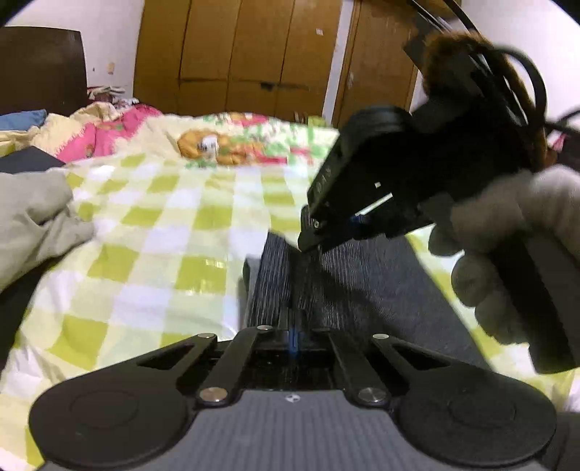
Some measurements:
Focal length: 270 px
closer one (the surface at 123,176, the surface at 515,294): The surface at 515,294
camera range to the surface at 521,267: 7.4 cm
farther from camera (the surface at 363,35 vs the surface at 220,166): The surface at 363,35
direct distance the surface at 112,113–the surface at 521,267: 137.3 cm
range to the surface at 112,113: 90.6 cm
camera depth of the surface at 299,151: 83.0 cm
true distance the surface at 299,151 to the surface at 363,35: 242.1 cm
